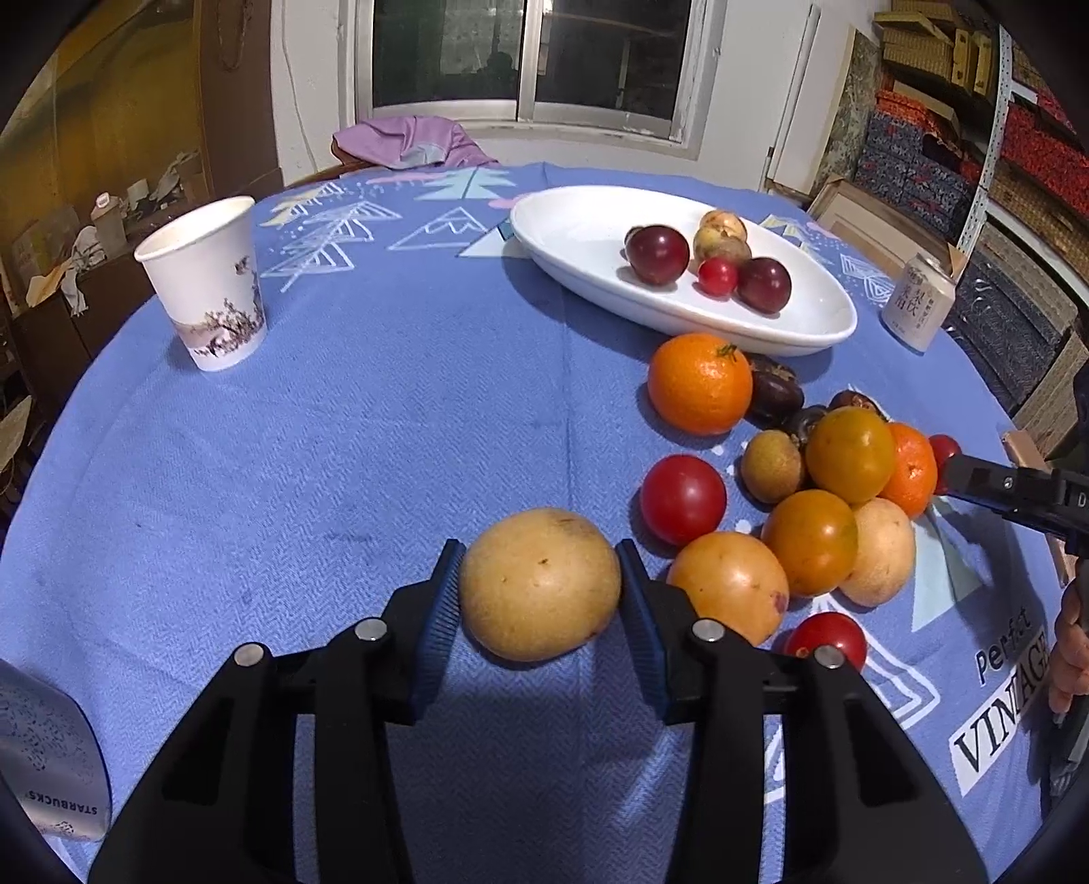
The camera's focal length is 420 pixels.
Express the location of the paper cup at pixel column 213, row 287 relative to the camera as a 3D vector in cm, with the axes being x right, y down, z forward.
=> [-16.2, -8.0, 15.1]
